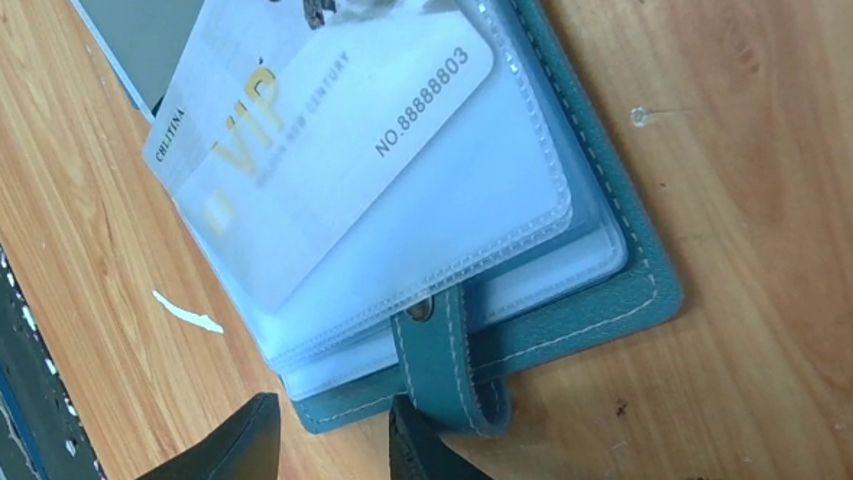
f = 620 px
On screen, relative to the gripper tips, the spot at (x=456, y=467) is lower.
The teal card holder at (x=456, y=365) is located 4.2 cm from the end effector's fingertips.
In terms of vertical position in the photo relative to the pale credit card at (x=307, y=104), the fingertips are further down.
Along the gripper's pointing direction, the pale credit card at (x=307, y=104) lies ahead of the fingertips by 3.0 cm.
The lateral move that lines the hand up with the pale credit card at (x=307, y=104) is 0.3 cm to the left.
